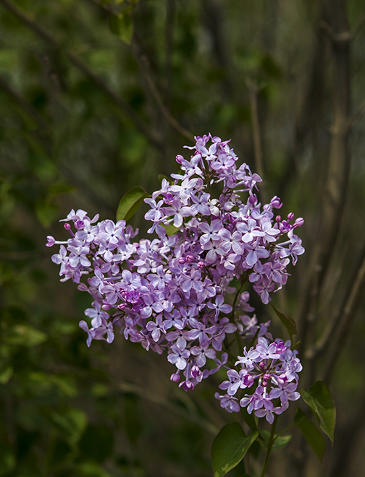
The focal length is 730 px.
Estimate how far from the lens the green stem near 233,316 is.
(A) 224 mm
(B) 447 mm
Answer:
B
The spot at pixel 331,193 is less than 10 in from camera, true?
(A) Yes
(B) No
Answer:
B
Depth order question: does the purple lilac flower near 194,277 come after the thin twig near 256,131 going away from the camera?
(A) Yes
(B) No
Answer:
B
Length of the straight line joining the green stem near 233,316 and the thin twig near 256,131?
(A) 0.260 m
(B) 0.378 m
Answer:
A
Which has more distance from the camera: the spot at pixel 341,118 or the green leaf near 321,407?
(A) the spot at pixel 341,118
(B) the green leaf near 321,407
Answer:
A
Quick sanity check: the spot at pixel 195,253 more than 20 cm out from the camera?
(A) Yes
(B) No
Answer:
A
